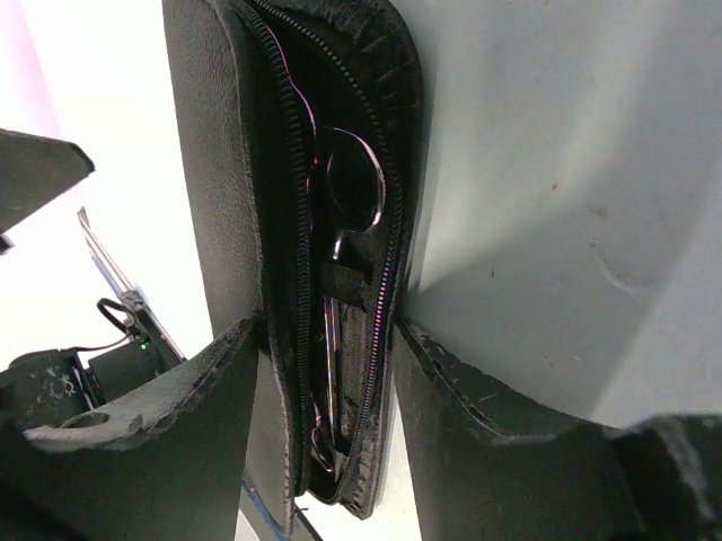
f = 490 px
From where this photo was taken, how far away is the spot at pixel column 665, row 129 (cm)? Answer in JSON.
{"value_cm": 8.1}
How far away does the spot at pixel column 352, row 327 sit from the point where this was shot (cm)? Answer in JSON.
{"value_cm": 14.7}
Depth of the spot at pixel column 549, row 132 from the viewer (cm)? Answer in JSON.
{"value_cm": 9.6}
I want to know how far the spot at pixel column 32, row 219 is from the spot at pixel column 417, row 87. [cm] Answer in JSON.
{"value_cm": 68.8}
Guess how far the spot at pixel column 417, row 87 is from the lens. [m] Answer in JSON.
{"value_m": 0.112}
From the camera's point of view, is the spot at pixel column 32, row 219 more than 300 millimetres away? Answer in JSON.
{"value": true}
